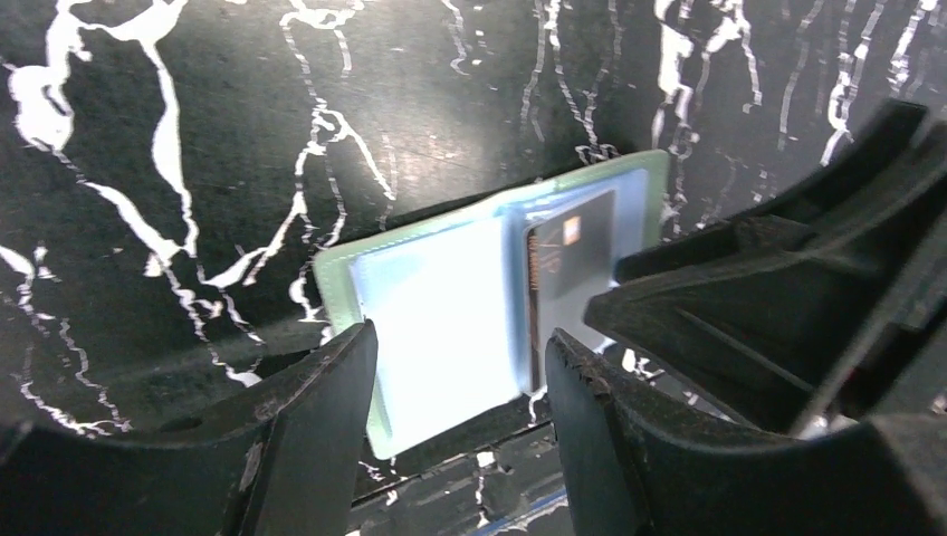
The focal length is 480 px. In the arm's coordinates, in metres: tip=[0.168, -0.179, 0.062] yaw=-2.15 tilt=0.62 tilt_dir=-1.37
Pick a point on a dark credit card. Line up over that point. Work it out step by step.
Dark credit card: at (566, 240)
Going straight down, the gripper lands at: (406, 274)
Error right in the picture ≈ 0.066 m
Error up in the picture ≈ 0.006 m
Picture right, in the arm's axes = (cos(yaw), sin(yaw)) = (cos(-2.15), sin(-2.15)) = (-0.547, -0.837)
Picture up, in the arm's axes = (-sin(yaw), cos(yaw)) = (0.837, -0.547)
Move = error right × picture right + error up × picture up = 0.066 × (-0.547, -0.837) + 0.006 × (0.837, -0.547) = (-0.031, -0.059) m
Target = tip + move = (0.168, -0.179) + (-0.031, -0.059) = (0.137, -0.238) m
Length of the move = √((-0.031)² + (-0.059)²) = 0.067 m
Lined up before moving (within 0.02 m)? 0.067 ≥ 0.02, so no
